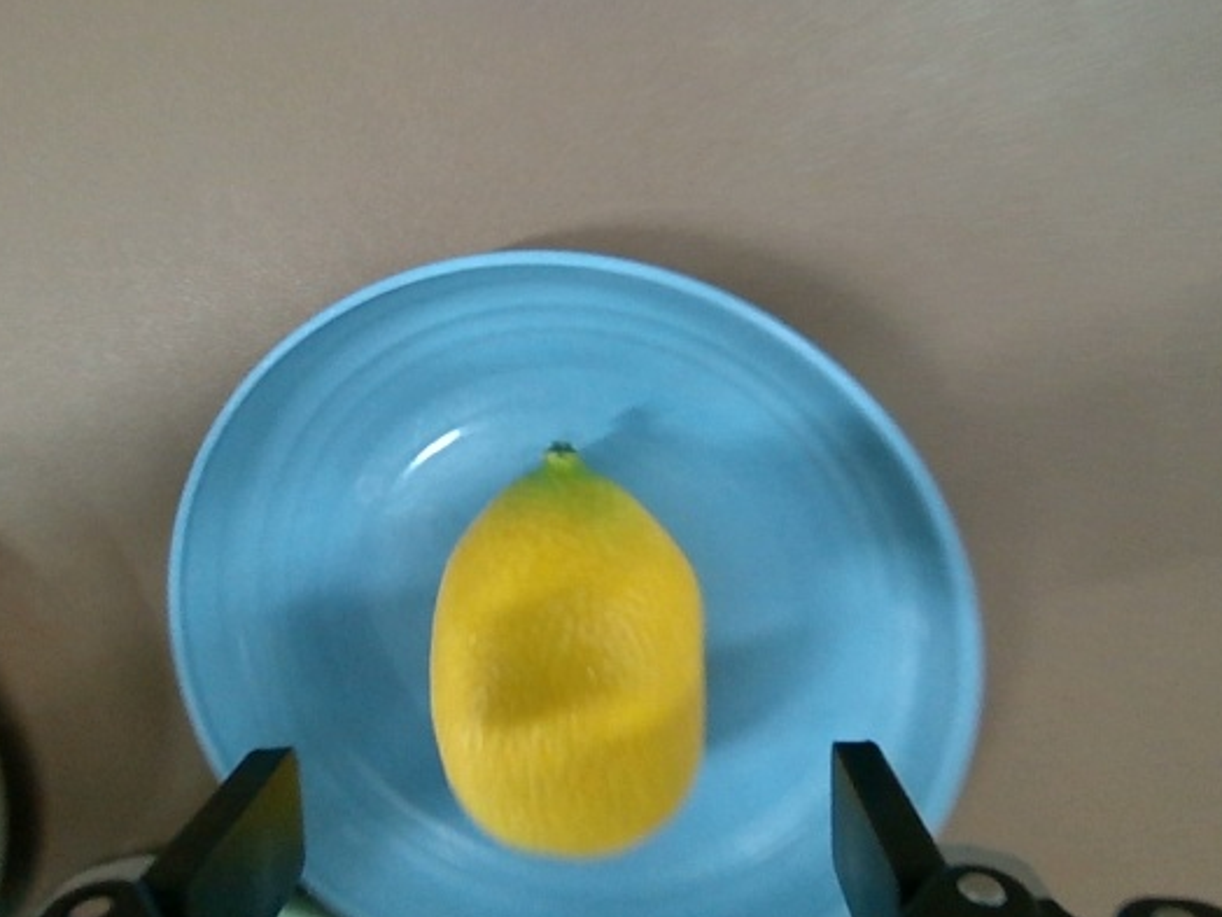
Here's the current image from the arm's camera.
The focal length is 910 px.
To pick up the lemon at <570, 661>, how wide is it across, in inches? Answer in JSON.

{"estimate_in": 2.3}

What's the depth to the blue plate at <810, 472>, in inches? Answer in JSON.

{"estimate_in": 8.3}

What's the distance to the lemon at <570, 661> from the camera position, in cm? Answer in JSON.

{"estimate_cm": 17.5}

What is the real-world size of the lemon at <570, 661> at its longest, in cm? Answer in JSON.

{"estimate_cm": 8.9}

